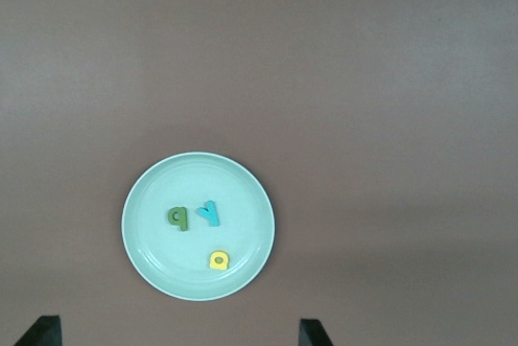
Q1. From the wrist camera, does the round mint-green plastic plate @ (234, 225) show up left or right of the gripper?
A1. Right

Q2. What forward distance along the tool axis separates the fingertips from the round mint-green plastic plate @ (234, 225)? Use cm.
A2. 37.7 cm

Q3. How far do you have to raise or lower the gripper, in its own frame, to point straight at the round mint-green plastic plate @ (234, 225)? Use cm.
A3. Down 4.4 cm

